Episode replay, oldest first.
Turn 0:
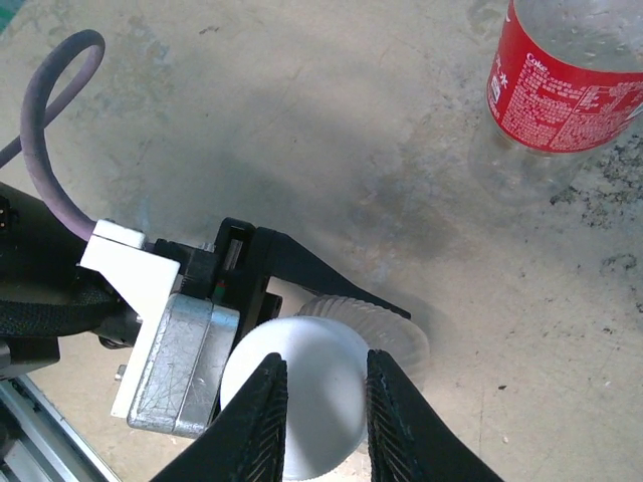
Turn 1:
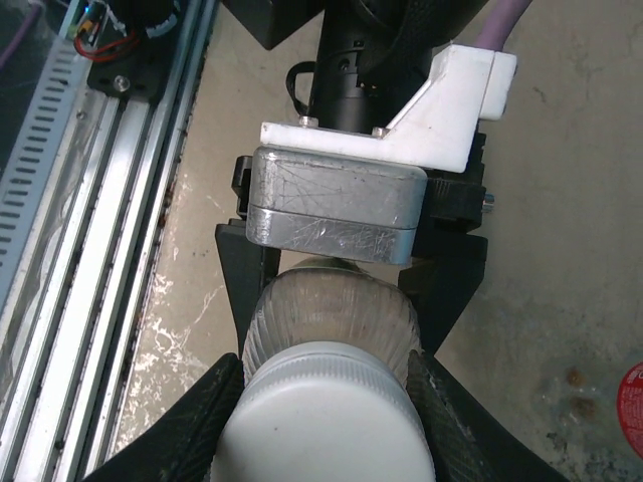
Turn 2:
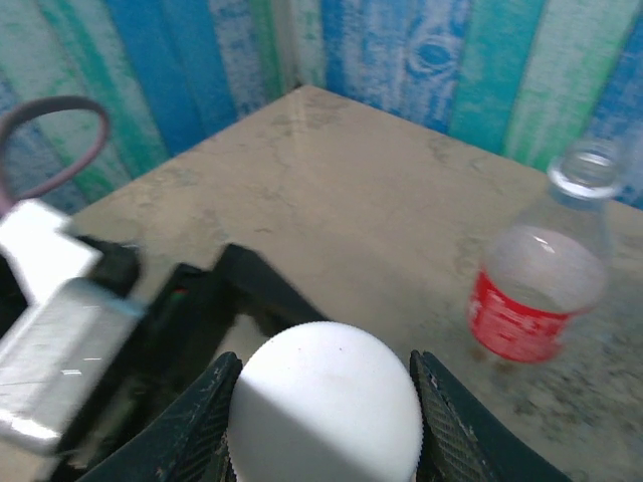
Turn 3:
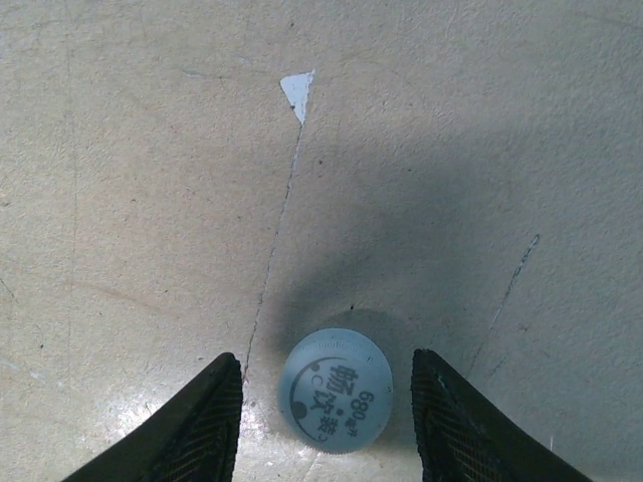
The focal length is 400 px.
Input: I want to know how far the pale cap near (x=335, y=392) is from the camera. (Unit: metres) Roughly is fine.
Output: Roughly 0.10 m
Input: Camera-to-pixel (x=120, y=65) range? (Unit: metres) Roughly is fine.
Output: Roughly 0.12 m
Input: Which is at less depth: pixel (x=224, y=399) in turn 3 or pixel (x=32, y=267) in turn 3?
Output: Pixel (x=224, y=399) in turn 3
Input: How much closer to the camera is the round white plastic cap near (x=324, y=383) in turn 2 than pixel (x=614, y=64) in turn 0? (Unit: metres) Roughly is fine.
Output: 0.05 m
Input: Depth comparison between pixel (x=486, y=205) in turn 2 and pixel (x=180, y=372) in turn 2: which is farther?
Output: Pixel (x=486, y=205) in turn 2
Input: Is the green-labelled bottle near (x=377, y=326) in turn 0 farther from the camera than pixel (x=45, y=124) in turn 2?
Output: No
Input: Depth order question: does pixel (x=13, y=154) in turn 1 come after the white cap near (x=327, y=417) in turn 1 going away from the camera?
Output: Yes
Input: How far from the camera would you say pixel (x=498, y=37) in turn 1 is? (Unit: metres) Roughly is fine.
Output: Roughly 0.09 m
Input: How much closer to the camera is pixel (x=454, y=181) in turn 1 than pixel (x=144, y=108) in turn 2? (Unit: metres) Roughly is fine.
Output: 0.56 m
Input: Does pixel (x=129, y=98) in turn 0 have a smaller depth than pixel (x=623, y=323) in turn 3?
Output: No
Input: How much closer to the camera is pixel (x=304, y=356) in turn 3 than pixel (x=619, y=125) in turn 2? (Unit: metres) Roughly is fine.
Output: 0.38 m
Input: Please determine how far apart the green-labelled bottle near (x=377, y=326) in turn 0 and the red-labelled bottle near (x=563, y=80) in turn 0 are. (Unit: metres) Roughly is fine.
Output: Roughly 0.12 m
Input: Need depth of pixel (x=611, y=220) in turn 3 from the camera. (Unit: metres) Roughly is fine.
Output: Roughly 0.10 m
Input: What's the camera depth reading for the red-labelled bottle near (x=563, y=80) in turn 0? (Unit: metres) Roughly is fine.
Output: Roughly 0.14 m
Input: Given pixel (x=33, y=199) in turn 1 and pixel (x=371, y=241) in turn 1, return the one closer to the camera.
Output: Pixel (x=371, y=241) in turn 1
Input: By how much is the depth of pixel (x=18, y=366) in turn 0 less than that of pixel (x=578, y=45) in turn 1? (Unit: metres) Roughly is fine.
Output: 0.25 m
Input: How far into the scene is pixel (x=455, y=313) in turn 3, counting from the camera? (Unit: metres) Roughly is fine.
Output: Roughly 0.11 m
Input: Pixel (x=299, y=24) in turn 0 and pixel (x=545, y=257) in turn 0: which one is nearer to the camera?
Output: Pixel (x=545, y=257) in turn 0
